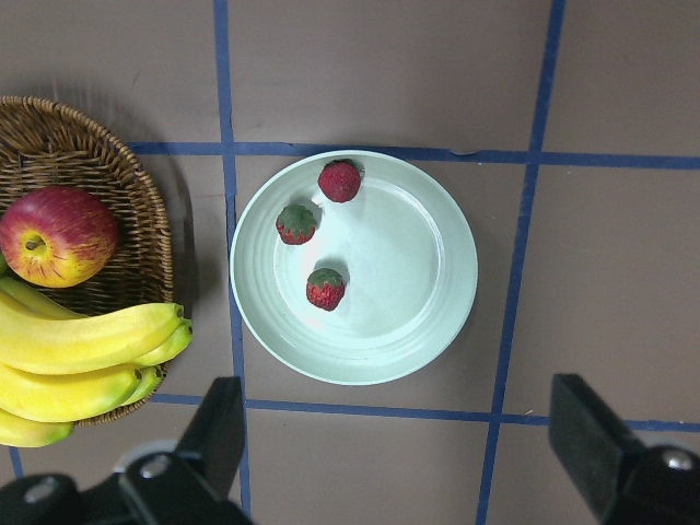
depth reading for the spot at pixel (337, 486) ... 50.5 cm.
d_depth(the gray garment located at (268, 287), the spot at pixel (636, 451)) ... Can't see any gray garment.
